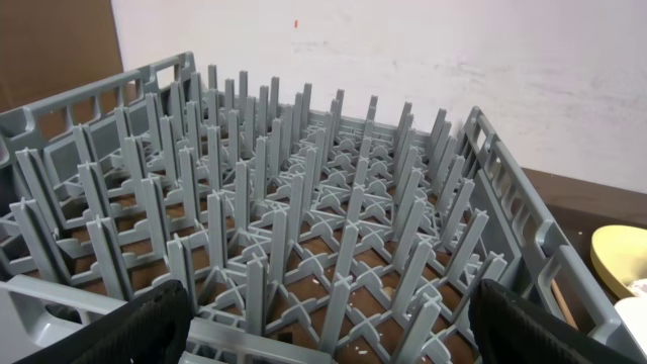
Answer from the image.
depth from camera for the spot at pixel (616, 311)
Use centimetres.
The depth is 19.2 centimeters.
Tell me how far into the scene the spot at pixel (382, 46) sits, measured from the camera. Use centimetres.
53.4 centimeters, roughly.
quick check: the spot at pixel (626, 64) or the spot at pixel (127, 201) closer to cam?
That would be the spot at pixel (127, 201).
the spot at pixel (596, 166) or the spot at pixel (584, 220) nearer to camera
The spot at pixel (584, 220), by the look of it.
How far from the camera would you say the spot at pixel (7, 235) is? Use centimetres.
28.6 centimeters or so.
